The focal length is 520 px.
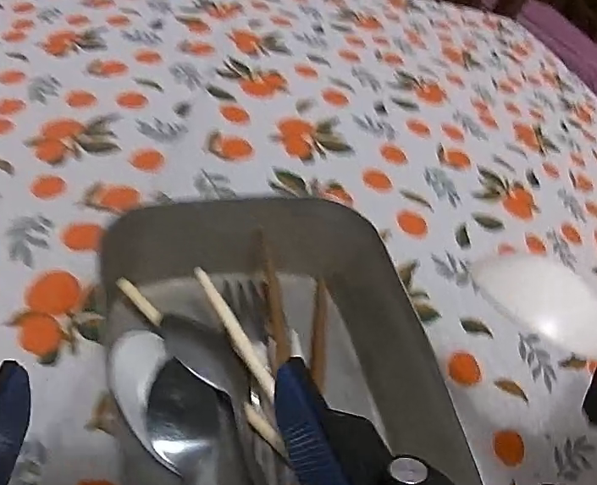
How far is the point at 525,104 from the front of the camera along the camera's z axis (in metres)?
0.517

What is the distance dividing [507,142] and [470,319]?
8.83 inches

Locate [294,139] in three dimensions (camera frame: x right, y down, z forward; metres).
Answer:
(-0.001, -0.071, 0.358)

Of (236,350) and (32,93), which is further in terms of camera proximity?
(32,93)

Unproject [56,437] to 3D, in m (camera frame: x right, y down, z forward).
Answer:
(-0.094, 0.081, 0.184)

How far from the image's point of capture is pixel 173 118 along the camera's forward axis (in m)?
0.342

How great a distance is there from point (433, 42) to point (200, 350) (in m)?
0.492

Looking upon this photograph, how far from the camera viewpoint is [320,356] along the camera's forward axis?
9.40 inches

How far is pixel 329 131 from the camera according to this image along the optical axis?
1.236 ft

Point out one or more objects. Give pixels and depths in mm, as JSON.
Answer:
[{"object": "orange-print tablecloth", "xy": [156, 104], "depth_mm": 350}]

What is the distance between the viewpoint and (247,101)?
0.378 m

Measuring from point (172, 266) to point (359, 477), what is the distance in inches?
6.86

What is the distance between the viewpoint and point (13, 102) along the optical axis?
1.039ft

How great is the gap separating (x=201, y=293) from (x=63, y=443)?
0.097 m

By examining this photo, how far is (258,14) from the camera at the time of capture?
0.496 metres

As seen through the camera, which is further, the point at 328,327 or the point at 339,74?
the point at 339,74

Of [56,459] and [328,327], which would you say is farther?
[328,327]

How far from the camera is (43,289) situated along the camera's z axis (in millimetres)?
227
